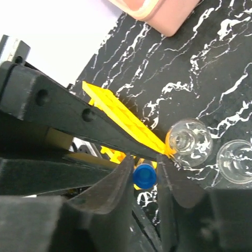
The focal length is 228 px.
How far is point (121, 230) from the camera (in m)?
0.08
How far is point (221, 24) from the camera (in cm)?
41.1
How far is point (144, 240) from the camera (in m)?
0.44
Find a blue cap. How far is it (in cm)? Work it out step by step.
Pixel: (145, 176)
Opposite edges: (144, 163), (144, 189)
Size in pixels = 189 - 163 = 26 px
Physical size ~ 1.4 cm
Distance = focal length * physical size / size in pixels = 228 * 1.4 / 26 = 12.3 cm
